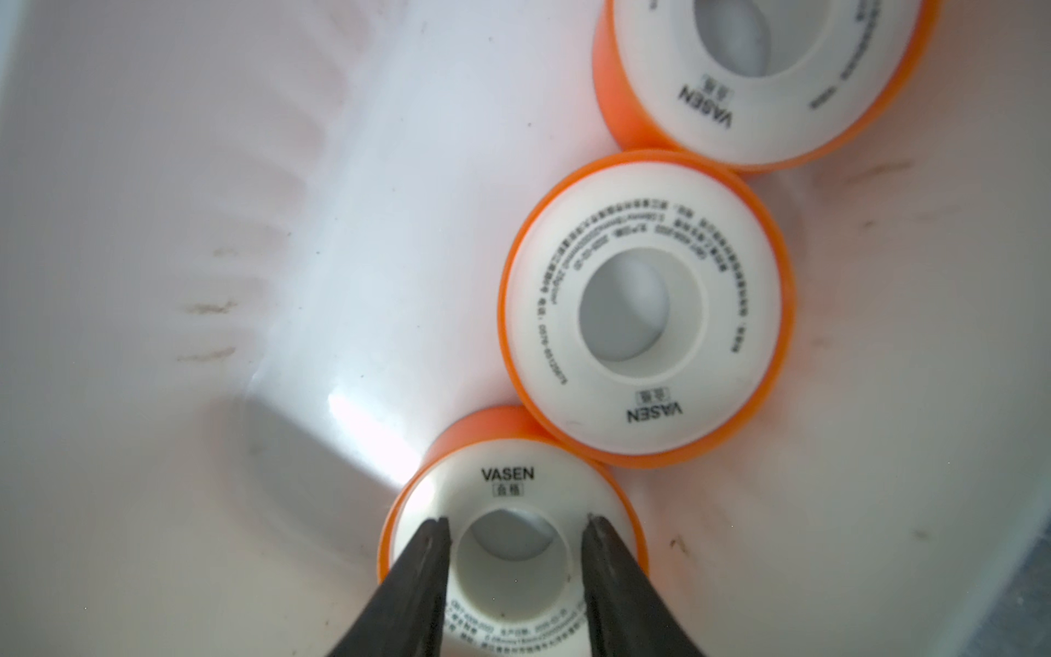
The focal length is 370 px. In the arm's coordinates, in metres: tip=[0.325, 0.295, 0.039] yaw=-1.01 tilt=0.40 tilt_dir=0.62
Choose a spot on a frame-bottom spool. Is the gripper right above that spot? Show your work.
Frame-bottom spool: pixel (512, 454)
Spot straight below the gripper: (518, 485)
Offset right in the image ≈ -0.002 m
Offset up in the image ≈ 0.020 m
Image right, in the arm's axes = (cos(yaw), sin(yaw)) = (cos(-1.01), sin(-1.01)) = (0.532, -0.847)
Image up, in the arm's axes = (-sin(yaw), cos(yaw)) = (0.847, 0.532)
Move = offset right · image right + offset up · image up = -0.002 · (0.532, -0.847) + 0.020 · (0.847, 0.532) = (0.016, 0.012) m
Target = tip + move = (0.325, 0.295) + (0.016, 0.012) = (0.341, 0.307) m
Distance to move = √(0.016² + 0.012²) = 0.02000 m
Lined up (within 0.02 m)? 0.02000 ≥ 0.02, so no
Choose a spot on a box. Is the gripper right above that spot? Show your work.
Box: pixel (170, 228)
Spot straight below the gripper: (518, 485)
Offset right in the image ≈ -0.083 m
Offset up in the image ≈ 0.072 m
Image right, in the arm's axes = (cos(yaw), sin(yaw)) = (cos(-1.01), sin(-1.01)) = (0.532, -0.847)
Image up, in the arm's axes = (-sin(yaw), cos(yaw)) = (0.847, 0.532)
Move = offset right · image right + offset up · image up = -0.083 · (0.532, -0.847) + 0.072 · (0.847, 0.532) = (0.017, 0.109) m
Target = tip + move = (0.325, 0.295) + (0.017, 0.109) = (0.342, 0.404) m
Distance to move = √(0.017² + 0.109²) = 0.110 m
Lined up (within 0.02 m)? 0.110 ≥ 0.02, so no
